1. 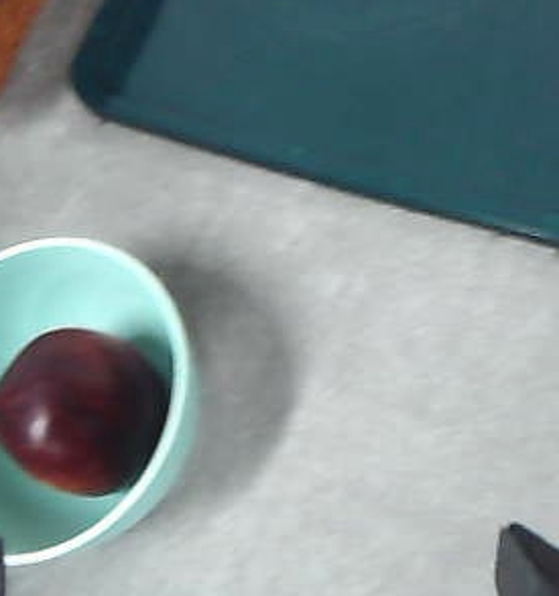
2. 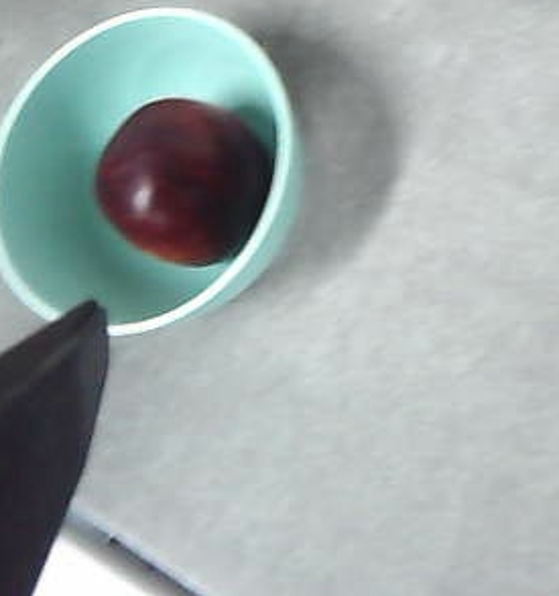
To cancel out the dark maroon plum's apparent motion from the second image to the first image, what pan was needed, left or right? left
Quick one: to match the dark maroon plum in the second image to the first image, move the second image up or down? down
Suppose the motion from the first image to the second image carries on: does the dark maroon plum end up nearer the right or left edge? right
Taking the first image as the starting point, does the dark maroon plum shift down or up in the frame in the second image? up
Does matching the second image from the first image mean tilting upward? no
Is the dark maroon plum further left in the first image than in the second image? yes
